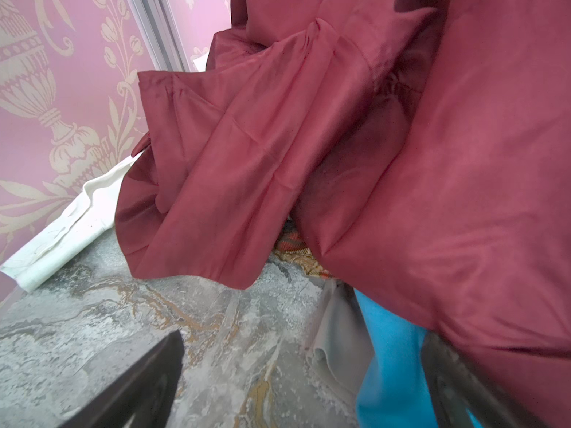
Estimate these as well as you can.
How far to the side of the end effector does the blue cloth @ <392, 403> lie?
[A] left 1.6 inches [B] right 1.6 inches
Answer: B
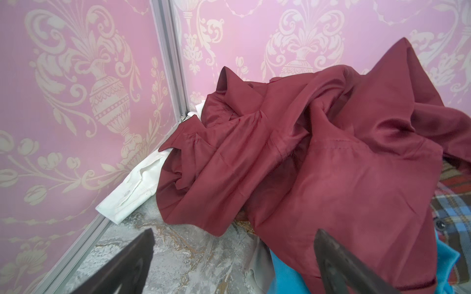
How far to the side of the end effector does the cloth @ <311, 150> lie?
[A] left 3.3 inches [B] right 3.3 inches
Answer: B
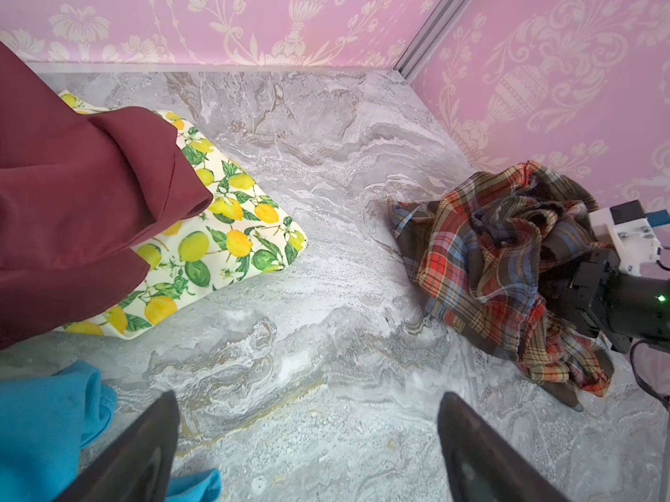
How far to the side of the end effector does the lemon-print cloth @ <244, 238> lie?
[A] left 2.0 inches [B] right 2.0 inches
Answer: A
